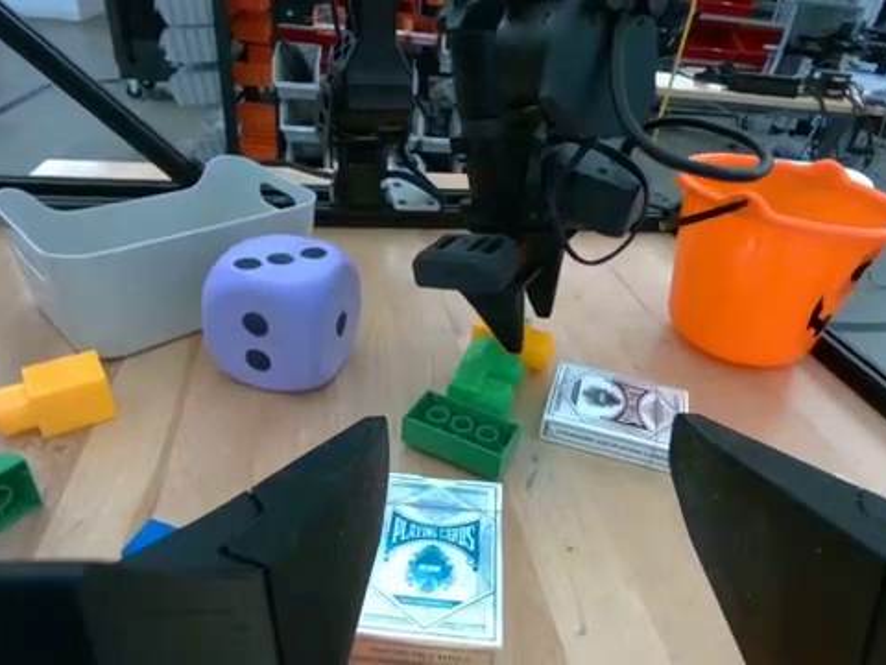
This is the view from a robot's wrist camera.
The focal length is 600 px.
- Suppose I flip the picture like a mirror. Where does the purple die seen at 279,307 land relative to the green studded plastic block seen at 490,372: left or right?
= right
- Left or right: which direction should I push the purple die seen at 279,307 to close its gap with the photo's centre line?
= right
